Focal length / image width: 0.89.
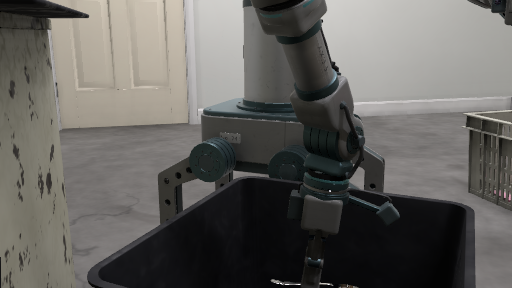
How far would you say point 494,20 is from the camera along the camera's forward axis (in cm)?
327.9

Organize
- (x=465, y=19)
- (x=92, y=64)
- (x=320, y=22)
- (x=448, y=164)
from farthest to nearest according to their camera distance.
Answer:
(x=465, y=19) > (x=92, y=64) > (x=448, y=164) > (x=320, y=22)

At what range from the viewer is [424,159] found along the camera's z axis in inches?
83.42

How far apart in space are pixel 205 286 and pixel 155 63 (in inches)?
90.81

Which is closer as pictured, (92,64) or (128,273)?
(128,273)

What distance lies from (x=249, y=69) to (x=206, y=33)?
6.387 ft

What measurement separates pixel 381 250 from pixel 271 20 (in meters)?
0.483

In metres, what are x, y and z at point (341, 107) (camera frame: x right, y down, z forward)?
(0.108, -0.046, 0.578)

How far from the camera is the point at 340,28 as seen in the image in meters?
3.064

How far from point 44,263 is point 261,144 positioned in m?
0.487

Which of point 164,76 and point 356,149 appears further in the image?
point 164,76

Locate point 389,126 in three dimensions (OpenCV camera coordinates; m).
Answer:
(0.835, -0.109, 2.874)

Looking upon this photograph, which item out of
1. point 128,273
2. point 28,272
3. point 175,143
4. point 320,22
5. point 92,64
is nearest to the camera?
point 320,22

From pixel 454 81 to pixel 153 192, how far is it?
2513mm

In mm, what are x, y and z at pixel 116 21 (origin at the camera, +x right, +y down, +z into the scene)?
(-843, -740, 2776)

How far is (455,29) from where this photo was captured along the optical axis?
127.31 inches

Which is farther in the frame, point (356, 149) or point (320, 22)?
point (356, 149)

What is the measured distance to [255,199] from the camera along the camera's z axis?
88.9 centimetres

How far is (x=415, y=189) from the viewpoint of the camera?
1.714 meters

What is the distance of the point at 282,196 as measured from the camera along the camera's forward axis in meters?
0.865

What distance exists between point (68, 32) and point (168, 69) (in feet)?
2.030

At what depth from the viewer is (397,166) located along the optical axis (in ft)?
6.600

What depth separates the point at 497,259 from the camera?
118.1 centimetres
